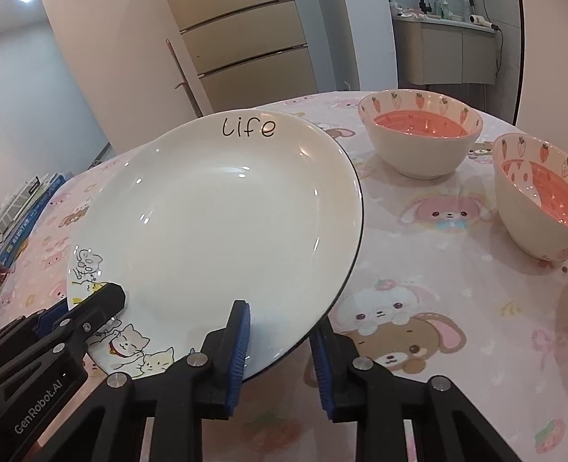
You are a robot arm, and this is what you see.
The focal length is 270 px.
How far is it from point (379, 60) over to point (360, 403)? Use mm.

1512 millimeters.

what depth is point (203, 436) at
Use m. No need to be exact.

0.12 meters.

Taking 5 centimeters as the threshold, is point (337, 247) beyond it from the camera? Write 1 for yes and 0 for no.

1

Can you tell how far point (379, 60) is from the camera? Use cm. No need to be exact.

113 centimeters.

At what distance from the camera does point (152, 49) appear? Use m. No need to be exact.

1.23 meters.

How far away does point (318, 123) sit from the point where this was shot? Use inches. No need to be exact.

14 inches.

